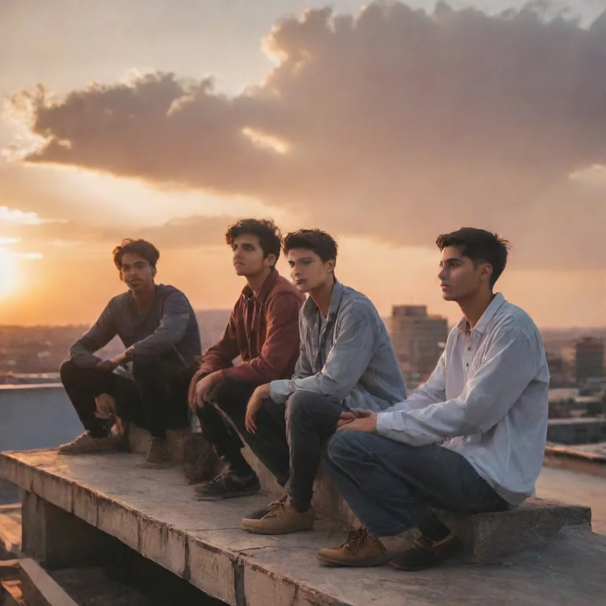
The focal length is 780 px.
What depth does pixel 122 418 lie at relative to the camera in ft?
18.7

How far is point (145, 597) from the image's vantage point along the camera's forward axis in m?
4.78

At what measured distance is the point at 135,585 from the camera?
495 cm

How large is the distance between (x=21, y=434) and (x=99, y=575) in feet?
13.4

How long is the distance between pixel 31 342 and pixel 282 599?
14.9 m

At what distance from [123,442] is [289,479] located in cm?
278

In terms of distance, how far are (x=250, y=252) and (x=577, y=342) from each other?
3410cm

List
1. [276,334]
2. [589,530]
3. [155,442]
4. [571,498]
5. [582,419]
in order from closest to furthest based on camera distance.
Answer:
[589,530], [276,334], [155,442], [571,498], [582,419]

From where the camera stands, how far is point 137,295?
17.2 ft

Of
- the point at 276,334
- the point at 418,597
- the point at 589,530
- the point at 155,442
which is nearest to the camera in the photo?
the point at 418,597

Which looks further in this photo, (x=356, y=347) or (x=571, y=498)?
(x=571, y=498)

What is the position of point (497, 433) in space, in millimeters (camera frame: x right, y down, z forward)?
(664, 444, 2670)

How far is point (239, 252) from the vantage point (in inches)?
160

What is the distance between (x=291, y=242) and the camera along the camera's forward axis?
3.52 m

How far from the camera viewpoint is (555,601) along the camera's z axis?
7.61ft

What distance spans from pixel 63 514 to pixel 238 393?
208 centimetres

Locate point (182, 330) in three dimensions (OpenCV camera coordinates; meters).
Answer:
(-0.76, 0.17, 4.97)

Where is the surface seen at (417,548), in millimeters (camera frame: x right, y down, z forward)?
(389, 834, 2666)

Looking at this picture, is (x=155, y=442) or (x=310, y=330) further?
(x=155, y=442)

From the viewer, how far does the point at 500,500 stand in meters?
2.71

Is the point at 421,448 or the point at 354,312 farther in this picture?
the point at 354,312

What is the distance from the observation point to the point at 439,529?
2703mm

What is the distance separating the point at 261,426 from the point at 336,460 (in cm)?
89
